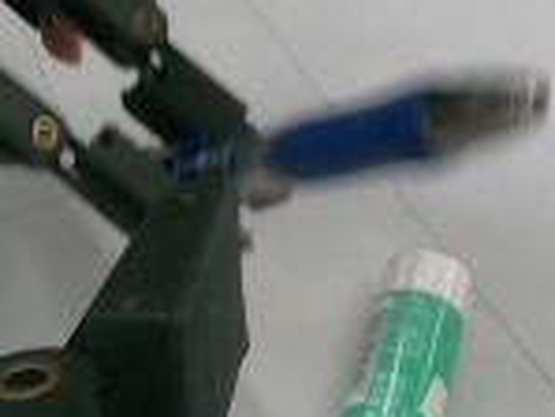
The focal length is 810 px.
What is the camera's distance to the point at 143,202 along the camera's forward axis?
166 mm

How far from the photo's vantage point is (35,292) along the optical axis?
0.265 m

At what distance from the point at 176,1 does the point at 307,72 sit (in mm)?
83

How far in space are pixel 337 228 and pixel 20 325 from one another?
4.05 inches

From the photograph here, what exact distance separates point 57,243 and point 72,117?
0.217 feet

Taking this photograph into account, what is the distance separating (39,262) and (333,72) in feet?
0.432

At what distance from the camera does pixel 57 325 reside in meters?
0.254

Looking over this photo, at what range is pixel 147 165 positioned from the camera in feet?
0.550

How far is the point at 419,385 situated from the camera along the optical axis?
195mm

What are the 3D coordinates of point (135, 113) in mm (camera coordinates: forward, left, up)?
(185, 31, 21)

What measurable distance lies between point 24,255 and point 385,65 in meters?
0.151

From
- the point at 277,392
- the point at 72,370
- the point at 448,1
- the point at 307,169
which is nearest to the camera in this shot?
the point at 72,370

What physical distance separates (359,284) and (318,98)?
9.0 centimetres

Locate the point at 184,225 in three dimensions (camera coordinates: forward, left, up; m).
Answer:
(0.089, 0.010, -0.002)

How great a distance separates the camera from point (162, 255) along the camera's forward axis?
0.083 metres

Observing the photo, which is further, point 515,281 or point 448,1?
point 448,1

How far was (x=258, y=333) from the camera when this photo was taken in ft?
0.794

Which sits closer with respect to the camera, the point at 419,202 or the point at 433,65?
the point at 419,202

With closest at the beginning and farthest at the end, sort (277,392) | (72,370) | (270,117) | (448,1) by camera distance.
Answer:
(72,370) → (277,392) → (270,117) → (448,1)

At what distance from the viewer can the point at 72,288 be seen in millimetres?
263

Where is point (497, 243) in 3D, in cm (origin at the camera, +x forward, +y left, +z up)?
(25.0, -6.9, -1.1)

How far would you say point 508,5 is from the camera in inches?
13.09

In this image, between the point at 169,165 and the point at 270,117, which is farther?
the point at 270,117
